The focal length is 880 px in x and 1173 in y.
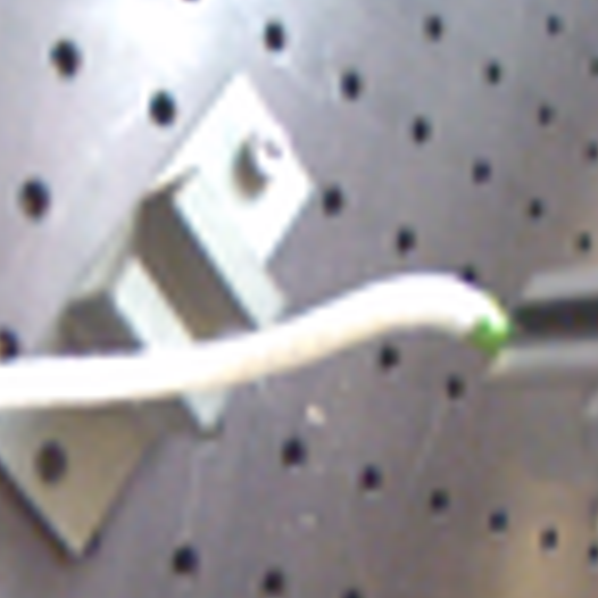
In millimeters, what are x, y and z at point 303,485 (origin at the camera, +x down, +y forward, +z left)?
(34, 211, -1)

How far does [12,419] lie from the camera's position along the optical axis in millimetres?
169

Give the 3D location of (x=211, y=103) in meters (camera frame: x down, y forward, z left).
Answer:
(-0.034, 0.201, 0.020)

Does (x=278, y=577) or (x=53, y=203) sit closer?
(x=53, y=203)

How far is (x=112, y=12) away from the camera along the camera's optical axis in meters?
0.188

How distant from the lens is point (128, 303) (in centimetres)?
15.7

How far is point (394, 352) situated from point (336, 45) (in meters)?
0.062

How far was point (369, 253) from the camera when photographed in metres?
0.225

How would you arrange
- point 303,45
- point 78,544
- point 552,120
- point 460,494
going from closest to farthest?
point 78,544
point 303,45
point 460,494
point 552,120

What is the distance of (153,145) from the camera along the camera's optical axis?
0.632 feet

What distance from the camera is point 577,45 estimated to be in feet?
0.911

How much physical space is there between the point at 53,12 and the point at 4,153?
0.026 meters

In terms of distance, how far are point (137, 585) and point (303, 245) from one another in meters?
0.073

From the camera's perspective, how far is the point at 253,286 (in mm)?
173

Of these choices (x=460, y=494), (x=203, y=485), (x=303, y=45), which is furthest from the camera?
(x=460, y=494)

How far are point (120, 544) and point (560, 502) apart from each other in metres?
0.145

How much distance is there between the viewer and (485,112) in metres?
0.251

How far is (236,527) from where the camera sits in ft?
0.657

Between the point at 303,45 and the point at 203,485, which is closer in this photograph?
the point at 203,485

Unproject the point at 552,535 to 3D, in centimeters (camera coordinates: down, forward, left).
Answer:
(5.6, 26.4, -8.0)

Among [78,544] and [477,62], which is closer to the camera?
[78,544]

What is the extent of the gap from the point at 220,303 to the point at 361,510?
68mm

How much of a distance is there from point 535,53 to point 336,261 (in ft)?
0.311
